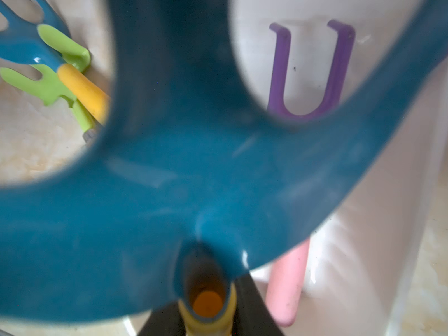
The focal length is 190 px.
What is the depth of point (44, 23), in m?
0.18
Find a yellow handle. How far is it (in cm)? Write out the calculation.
Pixel: (91, 96)
Edges: (78, 99), (93, 83)
Span in pixels = √((93 - 78)² + (99 - 83)²) = 22 px
True span ≈ 1.9 cm
Depth = focal length · true span / span in pixels = 190 · 1.9 / 22 = 16.4 cm
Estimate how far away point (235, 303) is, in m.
0.06
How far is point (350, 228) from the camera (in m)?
0.16
